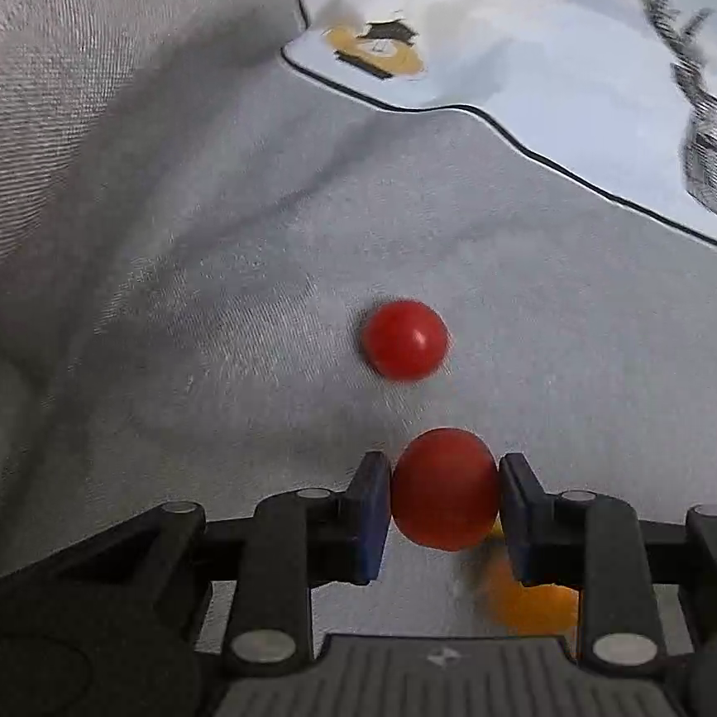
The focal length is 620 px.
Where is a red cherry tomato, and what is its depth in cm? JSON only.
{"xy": [444, 480], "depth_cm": 14.2}
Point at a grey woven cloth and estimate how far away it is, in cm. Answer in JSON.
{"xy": [99, 246], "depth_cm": 19.2}
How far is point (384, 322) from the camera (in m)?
0.224
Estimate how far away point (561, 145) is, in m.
0.335
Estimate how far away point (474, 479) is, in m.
0.143
